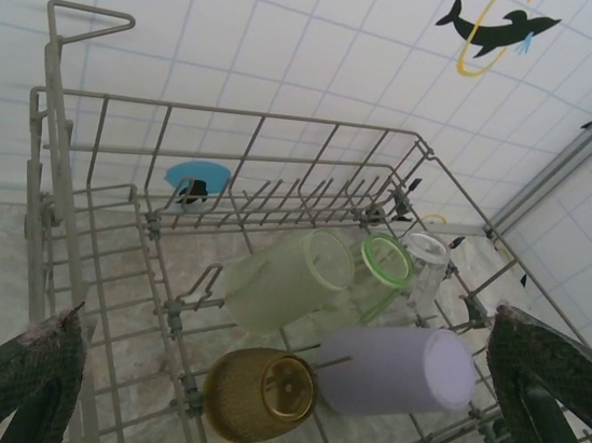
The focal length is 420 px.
Determine which is closer to the fingertips between the pale green cup at pixel 289,279 and the amber cup at pixel 260,395. the amber cup
Along the tool's pointing axis, how far past the tip is the lilac cup at pixel 397,370? 16.5 cm
need to line up on the lilac cup at pixel 397,370, how much each way right: 9.1 cm, then down: 21.6 cm
